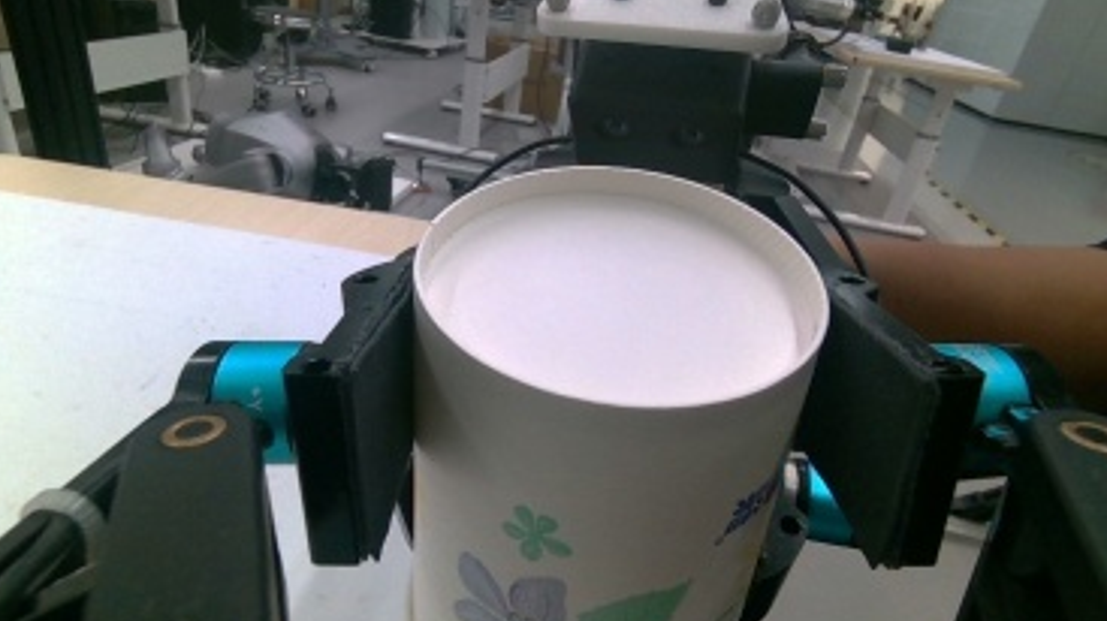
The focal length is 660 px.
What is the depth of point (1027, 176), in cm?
356.8
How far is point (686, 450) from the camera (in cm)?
7.0
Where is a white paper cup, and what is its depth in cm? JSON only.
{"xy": [619, 305], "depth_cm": 8.1}
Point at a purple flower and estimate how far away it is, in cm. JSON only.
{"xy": [523, 613], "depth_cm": 8.3}
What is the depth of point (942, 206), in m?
2.85
